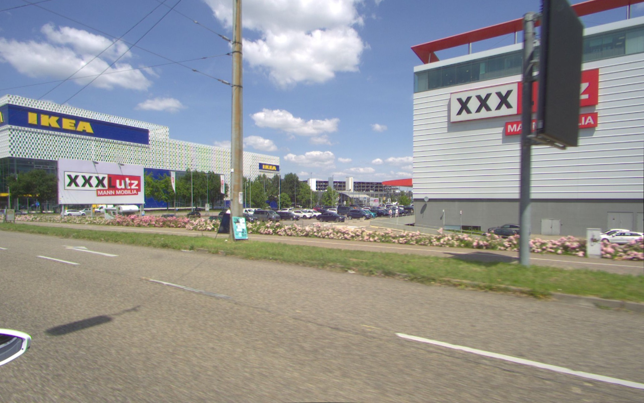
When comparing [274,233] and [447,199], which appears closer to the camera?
[274,233]

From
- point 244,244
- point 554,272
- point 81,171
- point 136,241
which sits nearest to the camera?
point 554,272

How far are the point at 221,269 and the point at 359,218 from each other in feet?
145

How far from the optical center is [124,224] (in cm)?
2433

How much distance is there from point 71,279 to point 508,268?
9.50m

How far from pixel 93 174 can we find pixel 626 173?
61.7m

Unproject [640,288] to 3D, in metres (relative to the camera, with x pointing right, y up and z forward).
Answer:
(5.71, -1.39, 5.91)

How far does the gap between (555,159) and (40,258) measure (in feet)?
177

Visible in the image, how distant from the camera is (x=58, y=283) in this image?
6577 millimetres

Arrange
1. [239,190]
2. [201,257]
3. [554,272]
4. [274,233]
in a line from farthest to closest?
[274,233], [239,190], [201,257], [554,272]

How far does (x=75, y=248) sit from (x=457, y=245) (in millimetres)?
14101

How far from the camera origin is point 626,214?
41.2m

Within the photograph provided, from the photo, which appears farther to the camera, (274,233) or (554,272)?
(274,233)

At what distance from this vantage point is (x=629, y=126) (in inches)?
1603

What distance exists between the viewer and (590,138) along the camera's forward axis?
4283 cm

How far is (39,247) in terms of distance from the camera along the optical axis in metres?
12.6

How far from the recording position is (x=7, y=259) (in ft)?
31.3

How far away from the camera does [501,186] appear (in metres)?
48.5

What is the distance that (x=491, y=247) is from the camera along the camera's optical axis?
1136cm

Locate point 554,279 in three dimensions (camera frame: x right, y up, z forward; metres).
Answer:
(4.56, -1.36, 6.47)

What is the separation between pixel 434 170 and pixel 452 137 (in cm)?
568

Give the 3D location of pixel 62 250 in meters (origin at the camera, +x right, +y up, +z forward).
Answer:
(-9.14, -1.44, 11.58)

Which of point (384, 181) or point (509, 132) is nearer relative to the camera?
point (509, 132)
